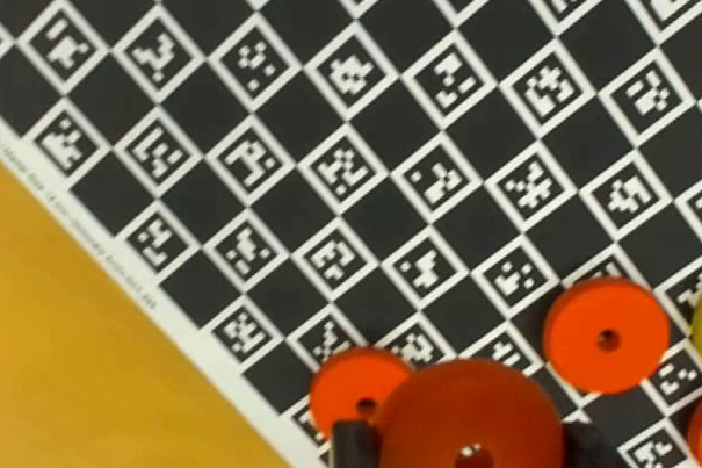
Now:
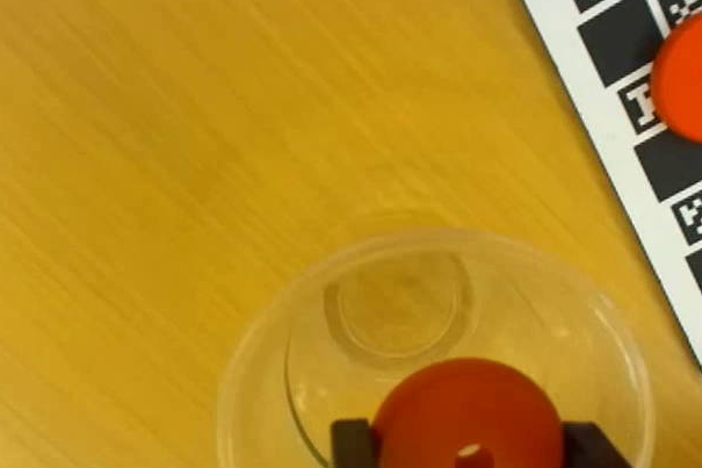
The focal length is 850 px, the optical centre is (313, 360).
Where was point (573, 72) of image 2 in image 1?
[250, 409]
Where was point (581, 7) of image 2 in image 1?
[239, 359]
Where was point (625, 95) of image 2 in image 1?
[299, 419]
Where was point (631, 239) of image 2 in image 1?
out of view
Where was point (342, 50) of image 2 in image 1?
[55, 412]
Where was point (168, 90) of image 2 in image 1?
out of view
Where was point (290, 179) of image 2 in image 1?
out of view
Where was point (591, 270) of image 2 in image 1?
out of view
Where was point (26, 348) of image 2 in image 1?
out of view
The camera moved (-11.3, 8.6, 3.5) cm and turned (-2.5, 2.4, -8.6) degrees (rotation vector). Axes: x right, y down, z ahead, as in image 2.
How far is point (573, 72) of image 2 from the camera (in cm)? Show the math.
Same point in image 1: (250, 409)
Lens distortion: small
Without the rotation = (250, 409) rotated by (2.5, -2.4, 8.6) degrees = (210, 359)
Parallax in x = 210 - 573 = -363 px
Pixels from centre = 210 - 313 = -103 px
Depth = (focal length · move right - pixels from centre · move ahead) / parallax = (850 · (-11.3) - (-103) · 3.5) / (-363) = (-9605 - (-360.5)) / (-363) = -9244.5 / (-363) = 25.5 cm
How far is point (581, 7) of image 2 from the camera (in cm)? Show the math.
Same point in image 1: (239, 359)
Lens distortion: small
Without the rotation = (239, 359) rotated by (2.5, -2.4, 8.6) degrees = (207, 308)
Parallax in x = 207 - 581 = -374 px
Pixels from centre = 207 - 313 = -106 px
Depth = (focal length · move right - pixels from centre · move ahead) / parallax = (850 · (-11.3) - (-106) · 3.5) / (-374) = (-9605 - (-371)) / (-374) = -9234 / (-374) = 24.7 cm
